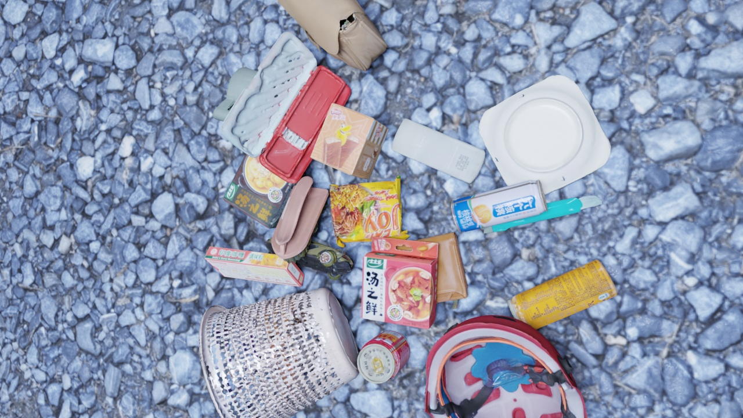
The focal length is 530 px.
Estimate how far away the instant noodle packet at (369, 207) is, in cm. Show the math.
Opposite edges: (331, 216), (402, 207)
Actual span ~ 11.8 cm
Apparent span = sqrt((402 - 331)**2 + (216 - 207)**2) = 72 px
Depth = focal length * actual span / apparent span = 530 * 11.8 / 72 = 86.9 cm
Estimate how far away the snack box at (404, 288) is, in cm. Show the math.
Opposite edges: (399, 239), (399, 324)
Actual span ~ 13.4 cm
Apparent span = 324 - 239 = 85 px
Depth = focal length * actual span / apparent span = 530 * 13.4 / 85 = 83.6 cm
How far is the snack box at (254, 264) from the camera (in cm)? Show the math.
Opposite edges: (205, 260), (302, 272)
Actual span ~ 17.0 cm
Apparent span = sqrt((302 - 205)**2 + (272 - 260)**2) = 98 px
Depth = focal length * actual span / apparent span = 530 * 17.0 / 98 = 91.9 cm
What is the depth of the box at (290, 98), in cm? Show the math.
Opposite edges: (310, 51), (239, 149)
Actual span ~ 19.5 cm
Apparent span = sqrt((310 - 239)**2 + (149 - 51)**2) = 121 px
Depth = focal length * actual span / apparent span = 530 * 19.5 / 121 = 85.4 cm
